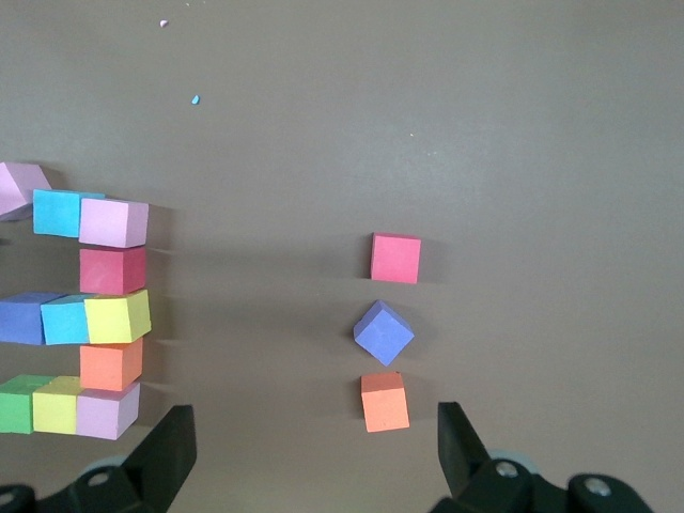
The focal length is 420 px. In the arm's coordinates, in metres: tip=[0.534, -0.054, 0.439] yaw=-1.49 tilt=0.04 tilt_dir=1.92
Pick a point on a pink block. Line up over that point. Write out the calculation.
Pink block: at (395, 261)
Where the gripper would land: (346, 260)
Offset right in the picture: about 0.066 m
Offset up in the picture: about 0.007 m
Picture right, in the arm's axes = (cos(yaw), sin(yaw)) = (cos(-1.49), sin(-1.49)) = (0.081, -0.997)
Picture up, in the arm's axes = (-sin(yaw), cos(yaw)) = (0.997, 0.081)
Move = offset right * picture right + offset up * picture up = 0.066 * (0.081, -0.997) + 0.007 * (0.997, 0.081) = (0.012, -0.065) m
Goal = tip + move = (0.534, -0.054) + (0.012, -0.065) = (0.546, -0.119) m
Distance to move = sqrt(0.012^2 + (-0.065)^2) = 0.066 m
Lined up before moving (within 0.02 m)? 0.066 >= 0.02, so no
